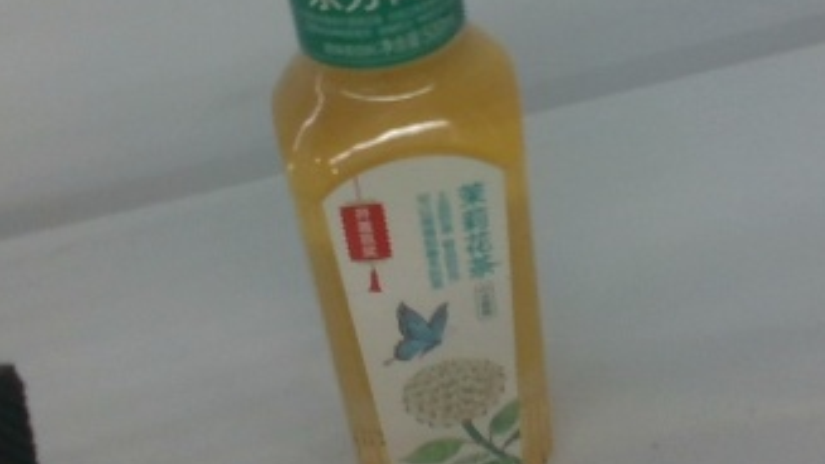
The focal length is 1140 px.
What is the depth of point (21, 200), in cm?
51.9
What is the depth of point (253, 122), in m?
0.518
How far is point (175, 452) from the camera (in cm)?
37.4
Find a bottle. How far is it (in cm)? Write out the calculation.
Location: (397, 109)
Edge pixels: (285, 160), (520, 101)
Apparent size = sqrt((520 - 285)**2 + (160 - 101)**2) = 242 px
Actual size ~ 5.8 cm
Depth = focal length * actual size / apparent size = 1140 * 5.8 / 242 = 27.3 cm
